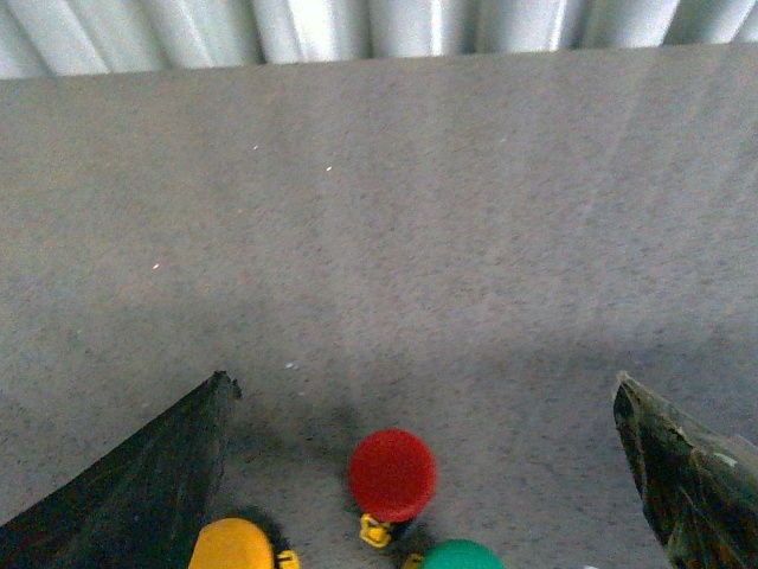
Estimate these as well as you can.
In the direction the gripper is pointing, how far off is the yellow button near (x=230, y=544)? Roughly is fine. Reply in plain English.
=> The gripper's remaining advance to be level with the yellow button near (x=230, y=544) is 0.03 m.
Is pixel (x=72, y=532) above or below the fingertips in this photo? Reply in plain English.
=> Pixel (x=72, y=532) appears below the fingertips in the photo.
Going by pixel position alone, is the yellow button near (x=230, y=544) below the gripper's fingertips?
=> Yes.
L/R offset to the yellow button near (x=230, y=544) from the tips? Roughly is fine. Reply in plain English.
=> Measured left/right from the fingertips, the yellow button near (x=230, y=544) sits 0.07 m to the left.
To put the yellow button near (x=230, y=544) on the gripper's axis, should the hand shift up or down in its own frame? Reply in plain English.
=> To aim directly at the yellow button near (x=230, y=544), the end effector must shift, in its own frame, down.
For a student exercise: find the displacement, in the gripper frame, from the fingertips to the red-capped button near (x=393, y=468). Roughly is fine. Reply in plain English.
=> Seen from the gripper's frame, the fingertips reach the red-capped button near (x=393, y=468) by moving 0.00 m to the left, 0.09 m down and 0.05 m forward.
